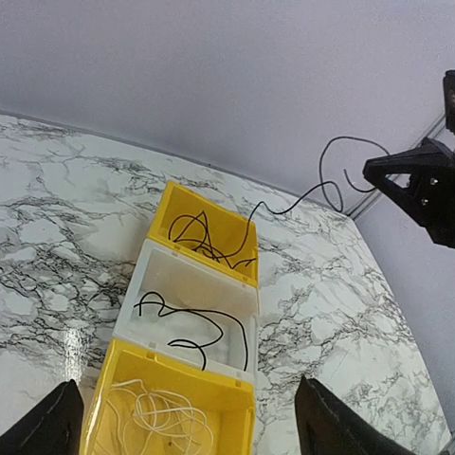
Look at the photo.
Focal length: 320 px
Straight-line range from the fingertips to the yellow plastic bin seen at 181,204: 0.35 metres.
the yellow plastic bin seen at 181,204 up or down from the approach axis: Down.
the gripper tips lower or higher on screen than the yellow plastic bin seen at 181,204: Lower.
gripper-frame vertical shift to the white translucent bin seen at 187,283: Down: 0.12 metres.
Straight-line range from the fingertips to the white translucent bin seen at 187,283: 0.27 metres.
